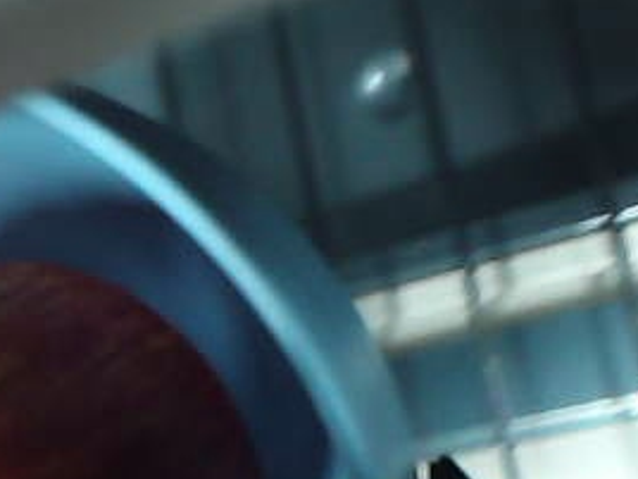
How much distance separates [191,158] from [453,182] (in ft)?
0.325

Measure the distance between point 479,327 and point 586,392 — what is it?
0.023 meters

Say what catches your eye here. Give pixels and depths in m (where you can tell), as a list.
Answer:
- wire rack [627,358]
- blue bowl [270,310]: 0.087 m

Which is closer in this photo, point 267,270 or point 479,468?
point 267,270

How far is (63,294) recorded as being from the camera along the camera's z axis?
4.74 inches

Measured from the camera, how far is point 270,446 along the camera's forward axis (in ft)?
0.459

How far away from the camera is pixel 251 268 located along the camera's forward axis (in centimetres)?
8.7

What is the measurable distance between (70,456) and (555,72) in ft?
0.376

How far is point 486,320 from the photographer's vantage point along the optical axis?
7.73 inches

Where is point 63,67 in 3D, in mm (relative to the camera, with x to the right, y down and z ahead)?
(-17, -12, 74)

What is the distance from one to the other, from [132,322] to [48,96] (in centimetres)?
3.9

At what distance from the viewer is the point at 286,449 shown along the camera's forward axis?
139mm

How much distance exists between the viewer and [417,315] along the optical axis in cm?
20.2

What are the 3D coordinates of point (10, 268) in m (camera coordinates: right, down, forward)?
(-0.034, 0.003, 0.123)

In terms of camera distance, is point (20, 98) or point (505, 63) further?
point (505, 63)

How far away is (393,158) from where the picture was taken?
20.1 cm

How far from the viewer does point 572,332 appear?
0.618ft

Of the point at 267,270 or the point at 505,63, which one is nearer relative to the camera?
the point at 267,270
